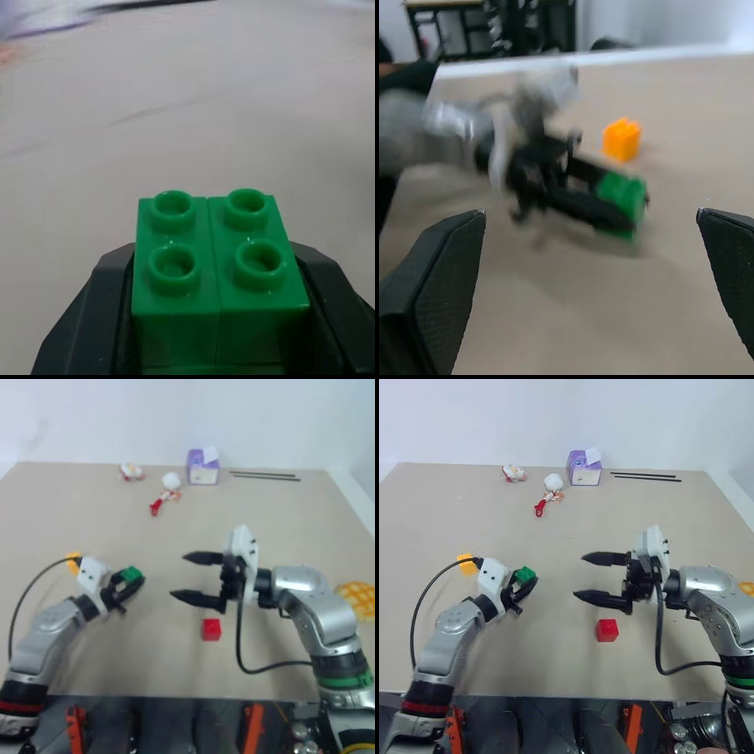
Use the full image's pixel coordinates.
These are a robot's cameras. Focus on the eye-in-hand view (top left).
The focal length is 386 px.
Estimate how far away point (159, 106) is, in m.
0.299
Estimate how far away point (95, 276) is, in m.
0.074
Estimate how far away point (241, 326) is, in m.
0.069
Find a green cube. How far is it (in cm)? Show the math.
Pixel: (214, 282)
Endpoints: (131, 298), (306, 293)
Span in the image = sqrt((306 - 131)^2 + (298 - 293)^2) = 175 px
Actual span: about 3.1 cm
Distance from the camera = focal length * actual span / span in the image = 386 * 3.1 / 175 = 6.8 cm
